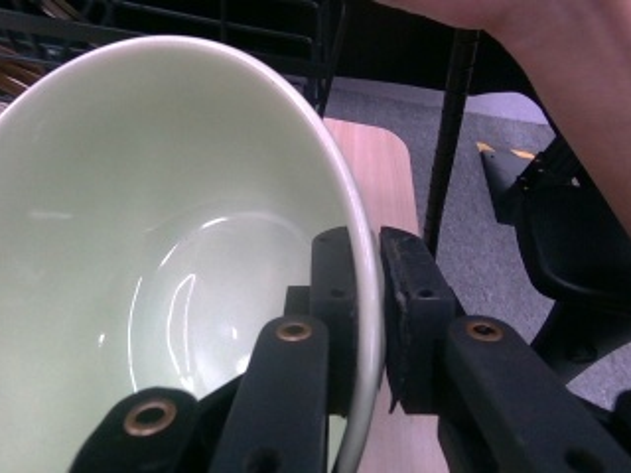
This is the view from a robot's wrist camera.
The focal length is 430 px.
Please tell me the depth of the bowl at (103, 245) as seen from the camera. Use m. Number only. 0.172
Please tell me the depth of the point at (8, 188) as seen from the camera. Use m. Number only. 0.143
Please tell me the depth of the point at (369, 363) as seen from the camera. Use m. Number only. 0.075
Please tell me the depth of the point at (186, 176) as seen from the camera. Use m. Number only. 0.174
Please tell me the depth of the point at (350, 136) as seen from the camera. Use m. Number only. 0.335
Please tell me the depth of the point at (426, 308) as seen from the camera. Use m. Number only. 0.074
